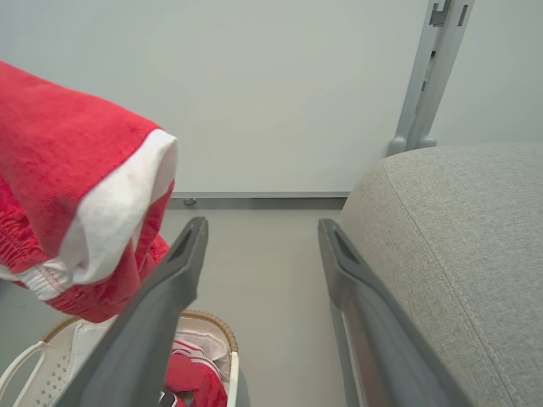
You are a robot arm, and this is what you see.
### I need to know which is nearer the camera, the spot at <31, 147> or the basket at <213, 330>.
the spot at <31, 147>

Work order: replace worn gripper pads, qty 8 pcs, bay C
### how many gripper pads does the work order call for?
The work order calls for 8 pcs.

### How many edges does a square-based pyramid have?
A square-based pyramid has eight edges.

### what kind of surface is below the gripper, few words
smooth grey floor

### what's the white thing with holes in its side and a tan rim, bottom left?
a laundry basket

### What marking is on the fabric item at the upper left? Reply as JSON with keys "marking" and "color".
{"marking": "stripe", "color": "white"}

